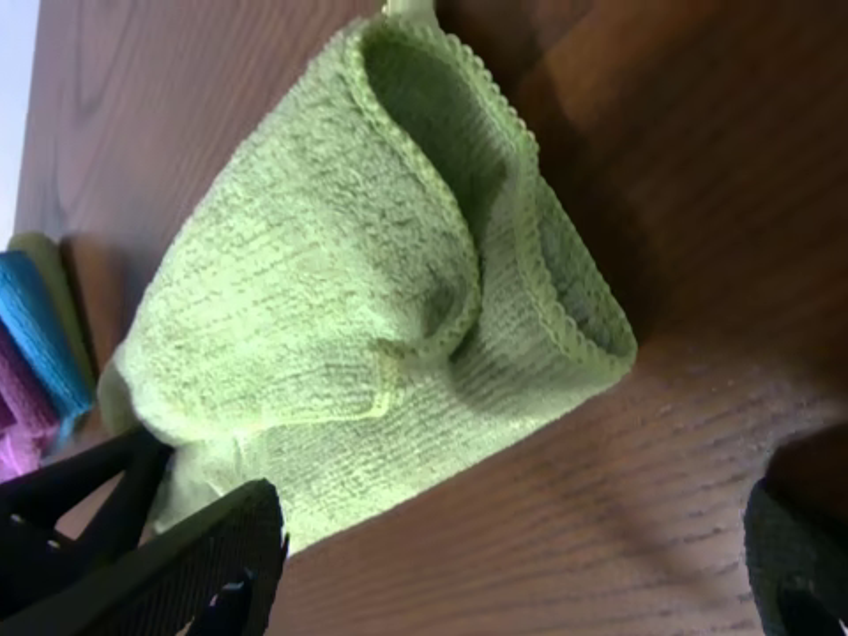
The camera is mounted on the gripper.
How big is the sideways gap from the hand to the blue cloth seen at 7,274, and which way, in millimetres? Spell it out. Three hundred thirty-four millimetres left
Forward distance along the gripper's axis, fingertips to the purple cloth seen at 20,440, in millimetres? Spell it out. Two hundred thirty millimetres
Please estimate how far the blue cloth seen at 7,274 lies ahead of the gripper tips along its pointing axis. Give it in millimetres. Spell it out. Two hundred eighty millimetres
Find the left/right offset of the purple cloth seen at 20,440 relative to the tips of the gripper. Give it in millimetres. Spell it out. Three hundred twenty-one millimetres left
